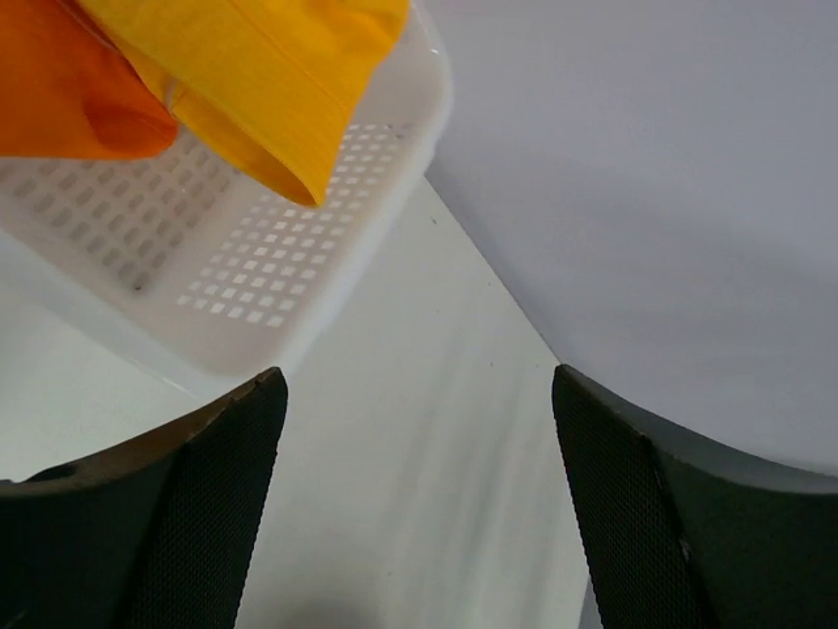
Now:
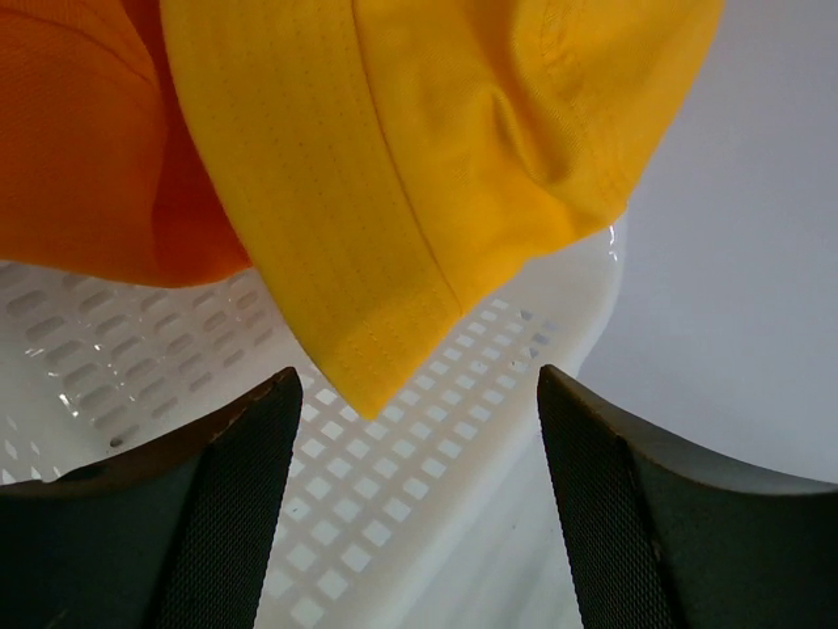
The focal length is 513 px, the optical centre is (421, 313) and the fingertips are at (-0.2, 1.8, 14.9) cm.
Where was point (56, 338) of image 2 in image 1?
[56, 209]
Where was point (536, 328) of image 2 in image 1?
[398, 129]
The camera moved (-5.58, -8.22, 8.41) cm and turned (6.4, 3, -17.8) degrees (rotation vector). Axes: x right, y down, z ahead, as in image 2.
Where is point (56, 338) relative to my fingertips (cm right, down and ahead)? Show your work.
Match in image 1: (56, 209)
Lens distortion: small
Corrected for the turn = (56, 209) rotated by (-6.4, -3, 17.8) degrees = (67, 153)
Shift in y = 153 - 338 = -185 px
Pixels from centre = 153 - 313 = -160 px
Depth = (focal length * move down - pixels from centre * move ahead) / shift = (513 * (-8.22) - (-160) * 8.41) / (-185) = (-4216.86 - (-1345.6)) / (-185) = -2871.26 / (-185) = 15.5 cm
Right of the camera = (x - centre x) * depth / focal length = (56 - 421) * 15.5 / 513 = -11.0 cm
Down from the camera = (y - centre y) * depth / focal length = (338 - 313) * 15.5 / 513 = 0.8 cm
Offset = (right, down, depth) - fingertips = (-11.0, 0.8, 15.5) - (-0.2, 1.8, 14.9) = (-10.8, -1.0, 0.6) cm
Between the fingers? no
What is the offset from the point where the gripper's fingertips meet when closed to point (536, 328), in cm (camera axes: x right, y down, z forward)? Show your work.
Match in image 1: (398, 129)
Lens distortion: small
Corrected for the turn = (398, 129) rotated by (-6.4, -3, 17.8) degrees = (420, 188)
Shift in y = 188 - 328 = -140 px
Pixels from centre = 188 - 313 = -125 px
Depth = (focal length * move down - pixels from centre * move ahead) / shift = (513 * (-8.22) - (-125) * 8.41) / (-140) = (-4216.86 - (-1051.25)) / (-140) = -3165.61 / (-140) = 22.6 cm
Right of the camera = (x - centre x) * depth / focal length = (536 - 421) * 22.6 / 513 = 5.1 cm
Down from the camera = (y - centre y) * depth / focal length = (328 - 313) * 22.6 / 513 = 0.7 cm
Offset = (right, down, depth) - fingertips = (5.1, 0.7, 22.6) - (-0.2, 1.8, 14.9) = (5.3, -1.1, 7.7) cm
Between the fingers? no
